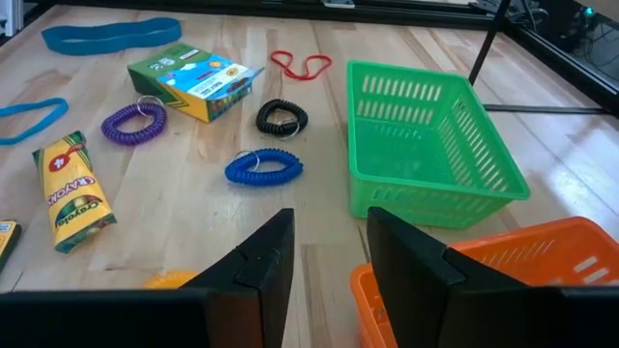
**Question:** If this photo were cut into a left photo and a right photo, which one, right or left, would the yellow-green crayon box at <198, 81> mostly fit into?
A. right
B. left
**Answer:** B

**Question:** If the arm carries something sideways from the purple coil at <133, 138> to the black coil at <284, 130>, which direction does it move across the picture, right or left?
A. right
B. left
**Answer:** A

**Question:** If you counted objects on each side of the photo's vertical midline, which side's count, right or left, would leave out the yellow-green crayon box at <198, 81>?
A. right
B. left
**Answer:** A

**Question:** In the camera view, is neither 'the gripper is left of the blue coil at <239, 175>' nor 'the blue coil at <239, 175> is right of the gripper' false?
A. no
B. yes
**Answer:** A

